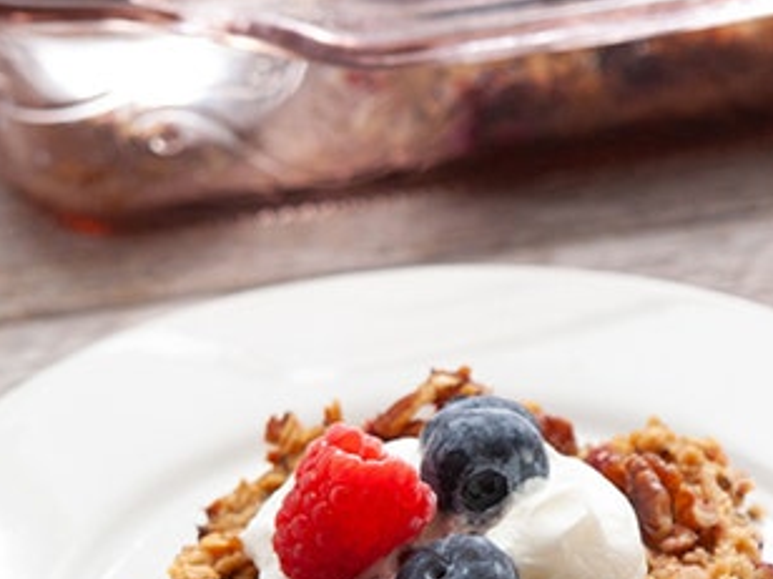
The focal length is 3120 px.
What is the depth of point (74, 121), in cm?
47.0
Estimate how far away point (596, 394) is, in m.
0.421
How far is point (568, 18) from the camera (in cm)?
45.7
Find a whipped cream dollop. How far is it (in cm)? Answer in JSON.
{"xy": [530, 530], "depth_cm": 34.8}
